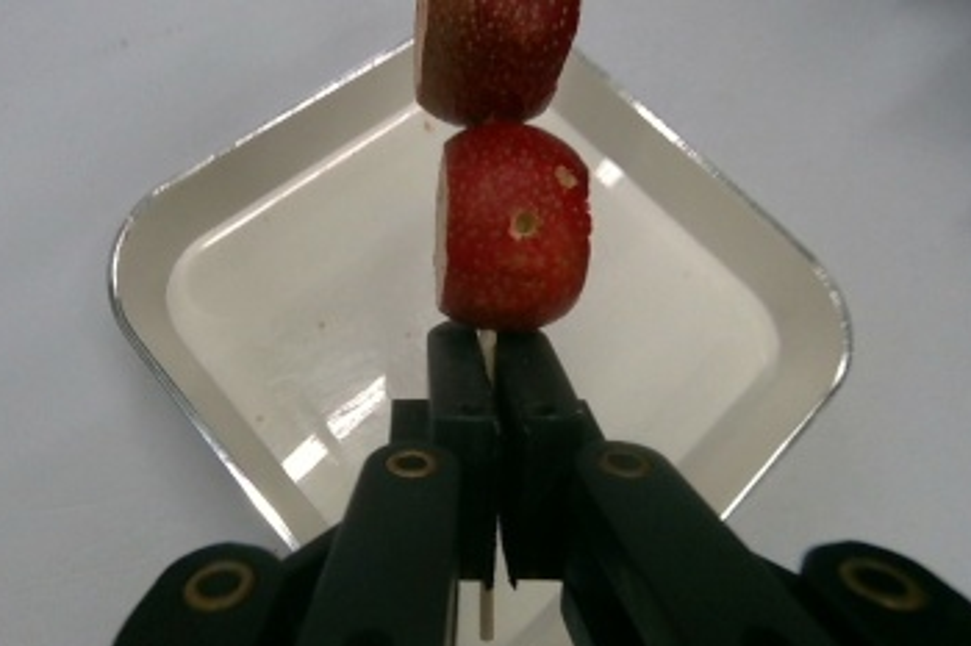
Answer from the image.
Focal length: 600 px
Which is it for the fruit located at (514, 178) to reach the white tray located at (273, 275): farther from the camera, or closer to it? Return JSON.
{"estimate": "farther"}
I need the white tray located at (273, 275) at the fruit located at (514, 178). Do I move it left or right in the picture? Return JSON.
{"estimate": "right"}
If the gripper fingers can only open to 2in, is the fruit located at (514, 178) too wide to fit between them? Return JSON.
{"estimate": false}
